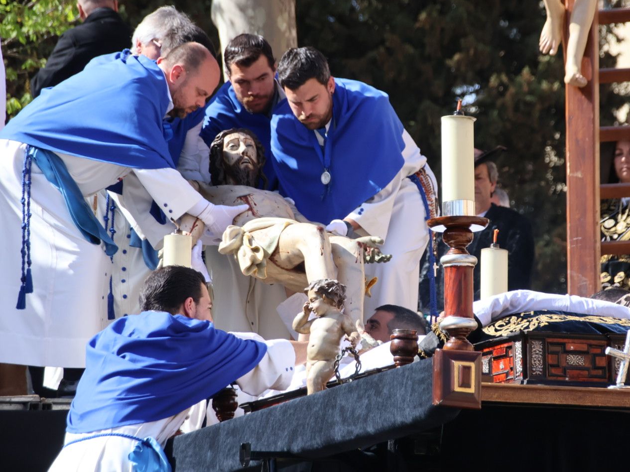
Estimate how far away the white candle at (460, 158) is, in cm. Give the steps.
Edges: (458, 100), (459, 215)
Real span ≈ 31.4 cm
Span in pixels = √((459 - 458)² + (215 - 100)²) = 115 px
Focal length ≈ 2750 px
Distance = focal length × real span / span in pixels = 2750 × 31.4 / 115 = 750.9 cm
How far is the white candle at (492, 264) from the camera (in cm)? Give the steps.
Edges: (494, 229), (493, 295)
Real span ≈ 30.0 cm
Span in pixels = √((494 - 493)² + (295 - 229)²) = 66 px
Distance = focal length × real span / span in pixels = 2750 × 30.0 / 66 = 1250.0 cm
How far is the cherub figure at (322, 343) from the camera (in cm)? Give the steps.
Edges: (313, 281), (333, 374)
Real span ≈ 30.9 cm
Span in pixels = √((333 - 313)² + (374 - 281)²) = 95 px
Distance = focal length × real span / span in pixels = 2750 × 30.9 / 95 = 894.5 cm
